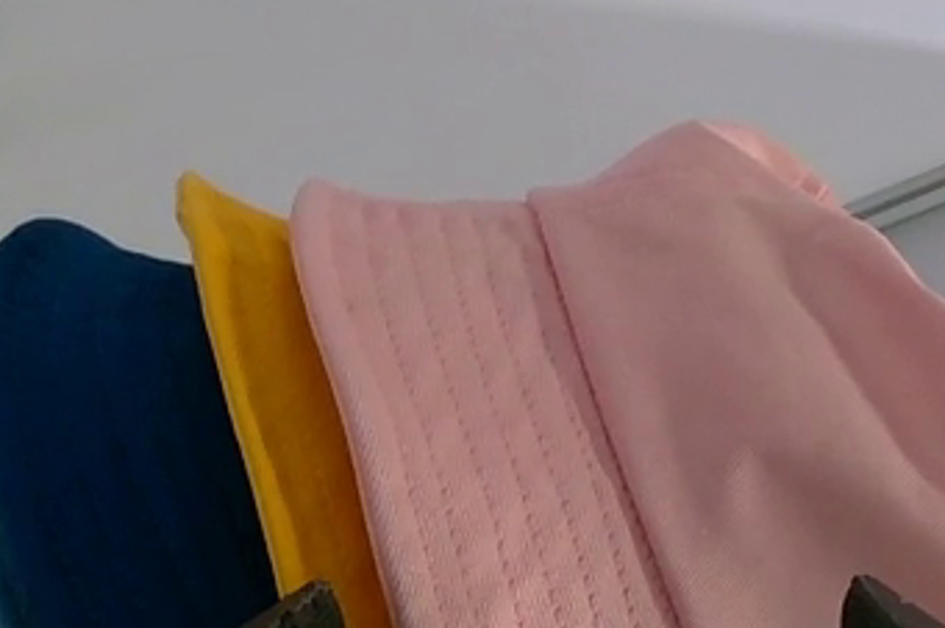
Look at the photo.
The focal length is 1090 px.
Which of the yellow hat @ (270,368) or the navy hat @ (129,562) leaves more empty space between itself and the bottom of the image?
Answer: the yellow hat
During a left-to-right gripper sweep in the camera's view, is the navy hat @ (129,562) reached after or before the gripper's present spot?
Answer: before
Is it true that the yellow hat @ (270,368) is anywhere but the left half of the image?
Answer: no
